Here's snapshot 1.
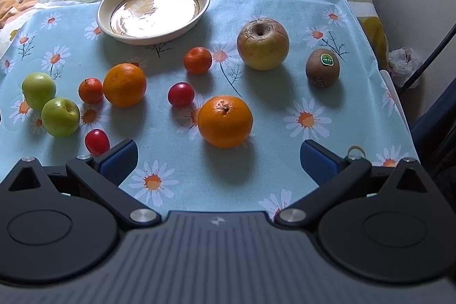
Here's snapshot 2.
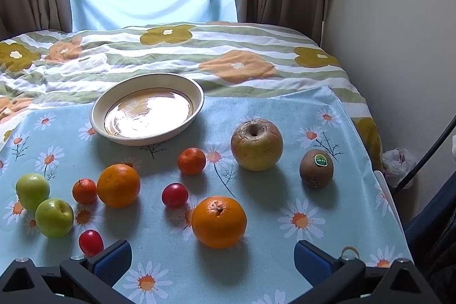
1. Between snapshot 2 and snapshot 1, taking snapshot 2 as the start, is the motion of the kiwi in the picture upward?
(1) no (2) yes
(2) yes
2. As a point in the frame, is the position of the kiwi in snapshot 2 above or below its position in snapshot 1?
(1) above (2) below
(2) below
